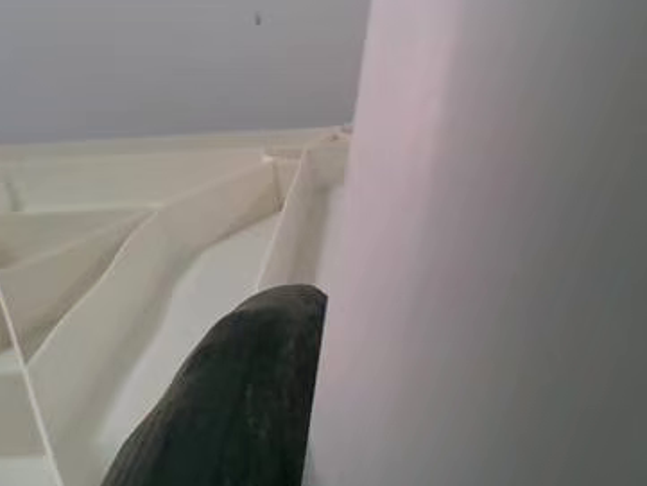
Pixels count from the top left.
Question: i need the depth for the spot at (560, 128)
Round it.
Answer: Roughly 5 centimetres from the viewpoint.

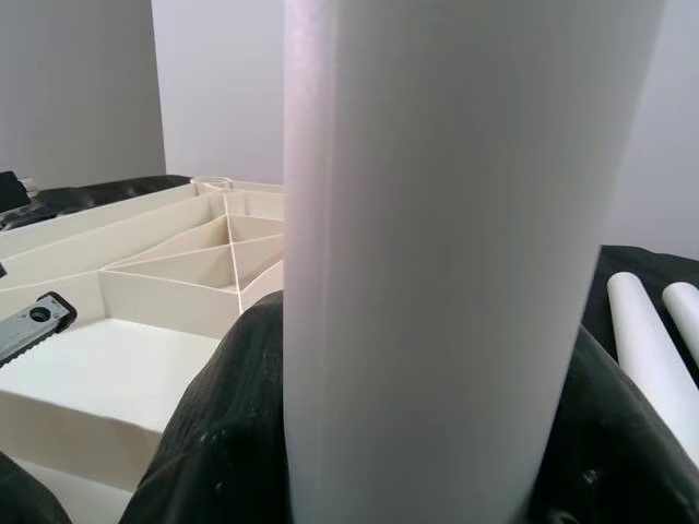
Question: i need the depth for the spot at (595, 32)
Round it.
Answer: Roughly 5 centimetres from the viewpoint.

